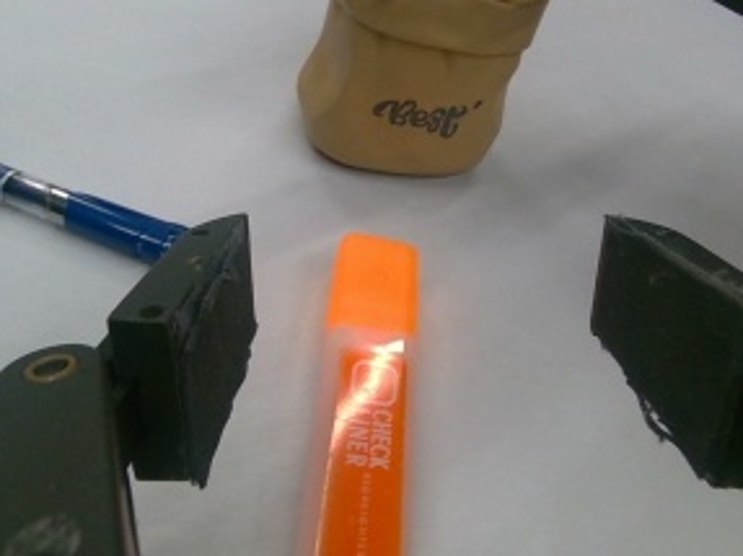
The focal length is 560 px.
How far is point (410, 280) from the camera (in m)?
0.17
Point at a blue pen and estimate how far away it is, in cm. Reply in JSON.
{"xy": [94, 218], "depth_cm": 17.6}
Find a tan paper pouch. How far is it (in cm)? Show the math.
Location: (415, 58)
Opposite edges: (325, 21), (507, 79)
Size in pixels = √((507 − 325)² + (79 − 21)²) = 191 px
Real size ≈ 6.9 cm
Distance = focal length × real size / size in pixels = 560 × 6.9 / 191 = 20.2 cm
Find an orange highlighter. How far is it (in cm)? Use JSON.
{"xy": [358, 502], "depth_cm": 12.7}
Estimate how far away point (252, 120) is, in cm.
23.9
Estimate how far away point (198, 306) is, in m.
0.07
